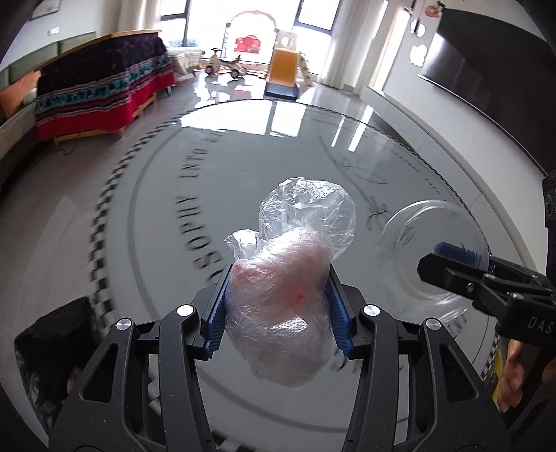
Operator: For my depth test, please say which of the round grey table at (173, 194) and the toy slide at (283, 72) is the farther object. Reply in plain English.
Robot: Comparing the round grey table at (173, 194) with the toy slide at (283, 72), the object at greater depth is the toy slide.
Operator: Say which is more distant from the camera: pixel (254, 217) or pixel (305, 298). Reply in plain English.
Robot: Between pixel (254, 217) and pixel (305, 298), the object deeper in the scene is pixel (254, 217).
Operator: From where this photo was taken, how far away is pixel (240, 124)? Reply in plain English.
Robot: Relative to the camera, pixel (240, 124) sits at a depth of 39 centimeters.
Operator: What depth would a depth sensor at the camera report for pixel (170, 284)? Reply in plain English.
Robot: Measured from the camera, pixel (170, 284) is 17 centimeters away.
